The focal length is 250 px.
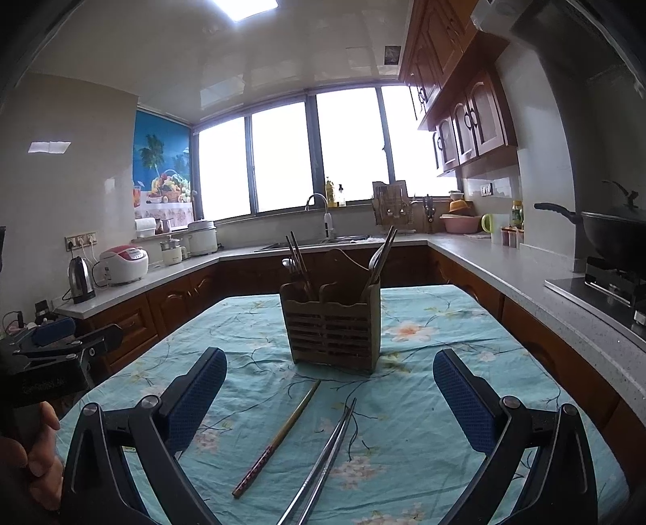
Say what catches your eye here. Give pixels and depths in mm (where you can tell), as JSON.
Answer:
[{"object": "wok", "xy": [614, 234]}, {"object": "brown wooden utensil caddy", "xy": [331, 323], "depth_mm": 339}]

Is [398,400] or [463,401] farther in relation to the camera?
[398,400]

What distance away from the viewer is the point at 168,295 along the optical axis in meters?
1.071

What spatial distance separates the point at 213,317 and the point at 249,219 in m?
1.584

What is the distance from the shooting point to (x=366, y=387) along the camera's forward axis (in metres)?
0.304

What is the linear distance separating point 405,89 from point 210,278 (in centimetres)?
218.4

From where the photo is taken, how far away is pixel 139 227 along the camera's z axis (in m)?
1.345

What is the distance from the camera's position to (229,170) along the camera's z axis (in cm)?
205.0

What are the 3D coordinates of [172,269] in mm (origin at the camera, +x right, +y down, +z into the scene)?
(-928, -42, 1273)

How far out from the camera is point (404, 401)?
26.4cm

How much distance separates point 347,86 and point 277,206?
1270mm

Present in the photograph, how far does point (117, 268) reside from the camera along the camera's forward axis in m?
0.931

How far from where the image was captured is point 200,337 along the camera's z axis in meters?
0.470

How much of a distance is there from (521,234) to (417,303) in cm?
68.6

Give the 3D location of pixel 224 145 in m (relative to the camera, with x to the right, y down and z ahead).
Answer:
(-0.994, -1.250, 1.991)

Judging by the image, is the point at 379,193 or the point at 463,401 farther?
the point at 379,193

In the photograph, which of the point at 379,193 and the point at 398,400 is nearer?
the point at 398,400

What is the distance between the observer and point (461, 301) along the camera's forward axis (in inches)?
20.79
